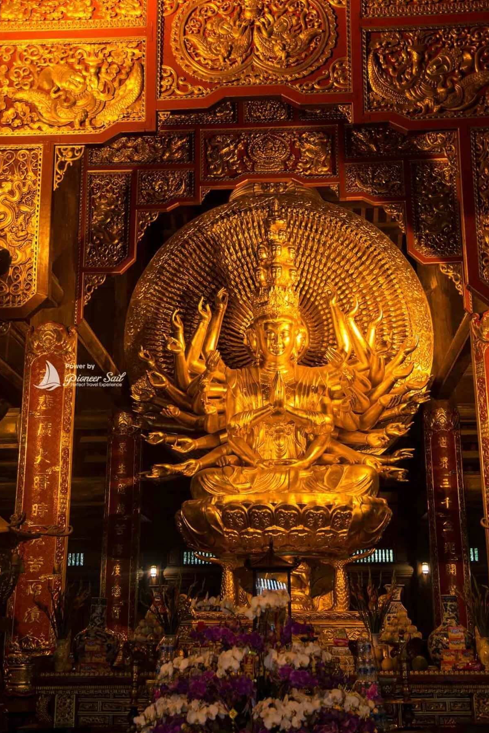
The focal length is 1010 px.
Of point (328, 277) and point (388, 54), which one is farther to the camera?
point (328, 277)

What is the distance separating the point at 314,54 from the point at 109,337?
2.90 metres

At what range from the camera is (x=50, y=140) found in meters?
6.16

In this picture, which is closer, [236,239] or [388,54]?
[388,54]

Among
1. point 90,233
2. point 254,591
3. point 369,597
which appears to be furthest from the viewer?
point 90,233

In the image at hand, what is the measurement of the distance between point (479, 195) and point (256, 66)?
5.12 ft

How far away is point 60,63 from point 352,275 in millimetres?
2456

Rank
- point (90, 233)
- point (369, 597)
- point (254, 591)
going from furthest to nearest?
point (90, 233) → point (369, 597) → point (254, 591)

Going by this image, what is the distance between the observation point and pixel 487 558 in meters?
6.11

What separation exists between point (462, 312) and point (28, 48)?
3.60 meters

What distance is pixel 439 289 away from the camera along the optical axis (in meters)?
7.97

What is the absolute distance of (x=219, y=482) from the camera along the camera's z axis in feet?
21.7

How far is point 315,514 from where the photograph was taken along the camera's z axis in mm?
6315

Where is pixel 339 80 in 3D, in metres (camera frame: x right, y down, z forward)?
(0.57, -1.72, 6.07)

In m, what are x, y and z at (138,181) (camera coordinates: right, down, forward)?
(-0.71, -1.25, 6.79)

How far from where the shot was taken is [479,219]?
5.92 m

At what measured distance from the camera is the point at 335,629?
19.4ft

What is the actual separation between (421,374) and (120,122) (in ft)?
8.70

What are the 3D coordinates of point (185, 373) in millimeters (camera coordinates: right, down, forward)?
(-406, 48, 6943)

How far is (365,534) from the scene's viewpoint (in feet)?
21.1

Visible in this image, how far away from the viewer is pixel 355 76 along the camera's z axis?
6066 millimetres

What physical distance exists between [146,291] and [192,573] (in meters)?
2.36

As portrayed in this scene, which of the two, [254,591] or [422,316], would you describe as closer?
[254,591]
